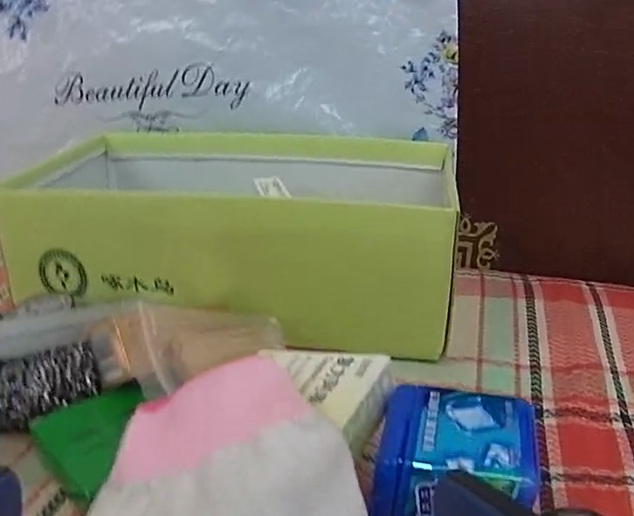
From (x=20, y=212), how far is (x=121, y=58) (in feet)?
0.606

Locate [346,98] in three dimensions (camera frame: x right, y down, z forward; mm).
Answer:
(23, -118, 473)

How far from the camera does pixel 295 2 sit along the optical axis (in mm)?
455

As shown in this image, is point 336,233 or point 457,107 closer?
point 336,233

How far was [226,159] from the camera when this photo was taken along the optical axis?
493 millimetres

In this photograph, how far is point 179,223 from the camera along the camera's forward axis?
13.77 inches

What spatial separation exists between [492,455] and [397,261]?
0.471 feet

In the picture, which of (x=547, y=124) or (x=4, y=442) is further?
(x=547, y=124)

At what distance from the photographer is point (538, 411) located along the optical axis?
0.318 meters

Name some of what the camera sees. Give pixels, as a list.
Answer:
- pink-cuffed glove [231, 508]

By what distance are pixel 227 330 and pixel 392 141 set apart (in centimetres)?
21.6

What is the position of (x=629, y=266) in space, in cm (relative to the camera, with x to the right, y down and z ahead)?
(24.8, 0.2, 47.2)

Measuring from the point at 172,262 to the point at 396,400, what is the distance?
171mm

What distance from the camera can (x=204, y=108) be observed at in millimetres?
494

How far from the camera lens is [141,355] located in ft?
0.927

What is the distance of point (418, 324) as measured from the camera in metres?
0.348

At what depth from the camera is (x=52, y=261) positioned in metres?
0.375

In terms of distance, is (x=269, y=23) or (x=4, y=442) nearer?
(x=4, y=442)
